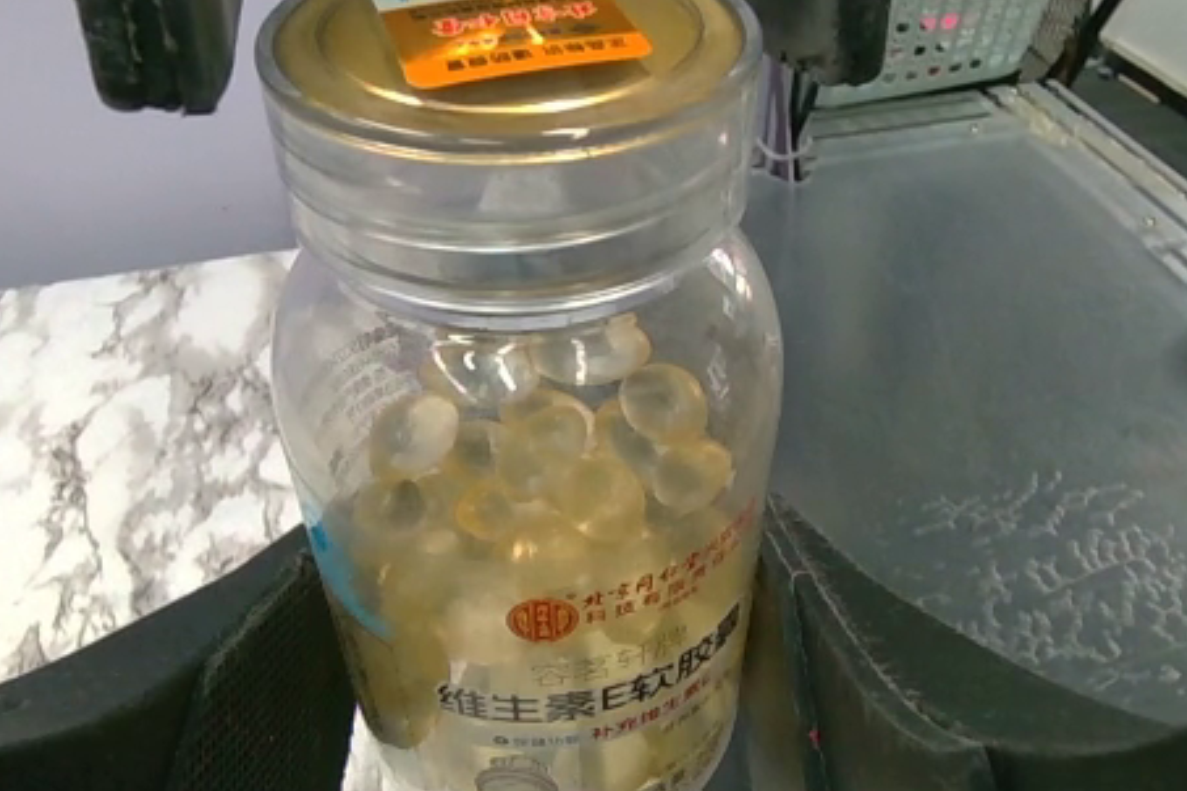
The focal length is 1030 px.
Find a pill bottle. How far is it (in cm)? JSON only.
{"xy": [527, 336], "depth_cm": 8.0}
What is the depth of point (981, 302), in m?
0.68
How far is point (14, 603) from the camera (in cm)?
49.5
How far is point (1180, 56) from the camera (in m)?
2.43
